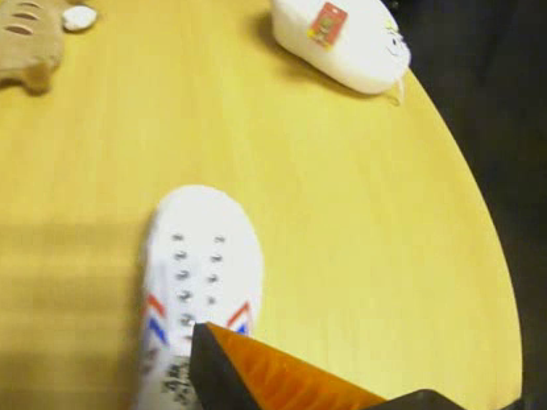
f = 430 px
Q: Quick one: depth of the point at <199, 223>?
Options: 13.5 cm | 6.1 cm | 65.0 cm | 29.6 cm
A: 29.6 cm
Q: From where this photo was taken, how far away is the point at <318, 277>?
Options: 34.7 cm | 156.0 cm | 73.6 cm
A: 34.7 cm
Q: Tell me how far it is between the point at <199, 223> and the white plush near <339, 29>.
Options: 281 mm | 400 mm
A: 281 mm
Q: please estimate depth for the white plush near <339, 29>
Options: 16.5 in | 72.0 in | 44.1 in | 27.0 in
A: 16.5 in
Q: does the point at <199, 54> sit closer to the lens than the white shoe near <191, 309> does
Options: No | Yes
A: No
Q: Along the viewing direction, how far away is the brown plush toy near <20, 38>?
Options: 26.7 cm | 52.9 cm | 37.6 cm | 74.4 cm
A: 37.6 cm
